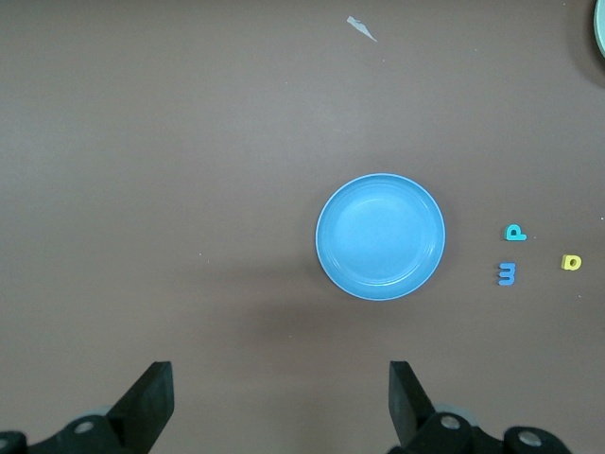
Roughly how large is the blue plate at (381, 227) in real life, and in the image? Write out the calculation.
Physical size ≈ 19.6 cm
Edges: (316, 237), (444, 237)
Apparent size = 444 − 316 = 128 px
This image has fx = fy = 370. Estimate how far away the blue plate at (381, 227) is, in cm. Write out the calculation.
Distance = focal length × physical size ÷ apparent size = 370 × 19.6 ÷ 128 = 56.7 cm
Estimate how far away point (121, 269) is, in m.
0.599
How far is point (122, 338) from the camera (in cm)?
61.5
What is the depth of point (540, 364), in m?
0.605
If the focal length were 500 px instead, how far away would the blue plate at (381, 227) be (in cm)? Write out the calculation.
Distance = focal length × physical size ÷ apparent size = 500 × 19.6 ÷ 128 = 76.6 cm
